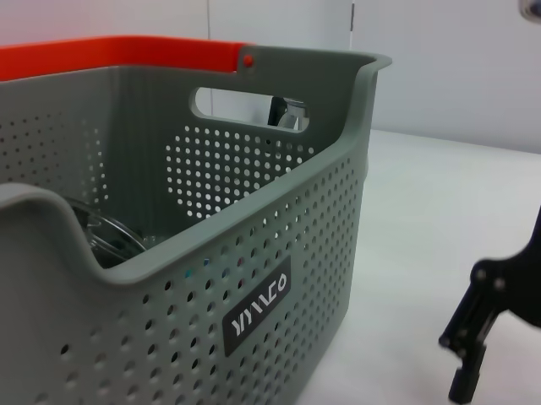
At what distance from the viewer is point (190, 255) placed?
0.173 metres

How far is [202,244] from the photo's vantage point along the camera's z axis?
17.2cm

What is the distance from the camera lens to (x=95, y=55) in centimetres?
42.1

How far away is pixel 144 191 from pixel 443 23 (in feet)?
1.953

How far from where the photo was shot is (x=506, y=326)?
0.394m

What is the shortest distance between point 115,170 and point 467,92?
626 mm

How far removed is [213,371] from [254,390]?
1.83 inches

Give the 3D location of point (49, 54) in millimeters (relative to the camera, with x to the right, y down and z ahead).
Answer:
(-161, -114, 389)

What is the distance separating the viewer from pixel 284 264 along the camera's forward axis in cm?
24.8

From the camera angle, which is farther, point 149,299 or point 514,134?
point 514,134

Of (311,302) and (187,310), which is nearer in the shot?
(187,310)

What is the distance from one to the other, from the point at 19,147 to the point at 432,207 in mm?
439

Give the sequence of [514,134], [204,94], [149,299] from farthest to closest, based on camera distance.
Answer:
[514,134] → [204,94] → [149,299]

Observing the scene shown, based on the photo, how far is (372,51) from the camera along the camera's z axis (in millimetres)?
893

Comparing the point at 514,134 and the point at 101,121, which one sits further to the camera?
the point at 514,134

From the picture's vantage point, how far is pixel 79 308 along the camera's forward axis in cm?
14.3

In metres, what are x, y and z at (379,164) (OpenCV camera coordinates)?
(0.166, -0.061, 0.752)

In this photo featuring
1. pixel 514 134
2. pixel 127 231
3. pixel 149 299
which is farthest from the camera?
pixel 514 134

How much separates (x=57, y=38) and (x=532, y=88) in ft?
2.299

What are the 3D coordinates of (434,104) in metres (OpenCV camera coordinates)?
(0.286, -0.173, 0.880)

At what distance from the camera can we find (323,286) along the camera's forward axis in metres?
0.310

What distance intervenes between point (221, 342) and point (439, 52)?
0.767 m

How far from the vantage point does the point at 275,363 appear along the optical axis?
0.885ft
